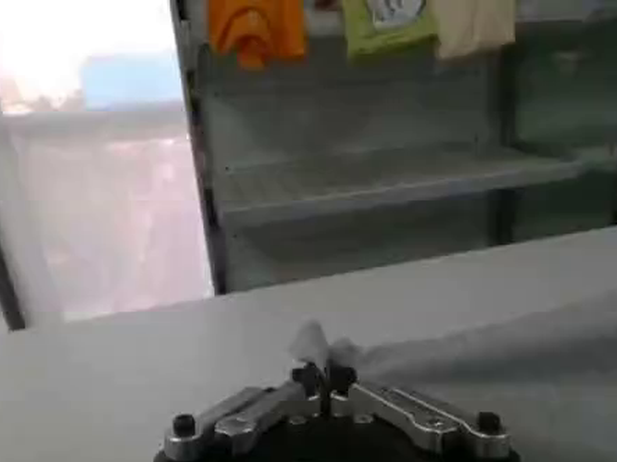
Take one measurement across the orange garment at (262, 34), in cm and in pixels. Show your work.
Physical size ≈ 18.0 cm
Edges: (209, 34), (304, 34)
Size in the image = 304 - 209 = 95 px
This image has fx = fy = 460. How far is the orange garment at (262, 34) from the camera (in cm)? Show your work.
Distance = focal length × physical size / size in the image = 460 × 18.0 / 95 = 87.2 cm
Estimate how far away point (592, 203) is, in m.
1.21
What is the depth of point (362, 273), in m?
0.47
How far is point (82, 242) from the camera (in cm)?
152.6
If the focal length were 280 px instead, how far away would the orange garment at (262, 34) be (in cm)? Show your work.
Distance = focal length × physical size / size in the image = 280 × 18.0 / 95 = 53.1 cm
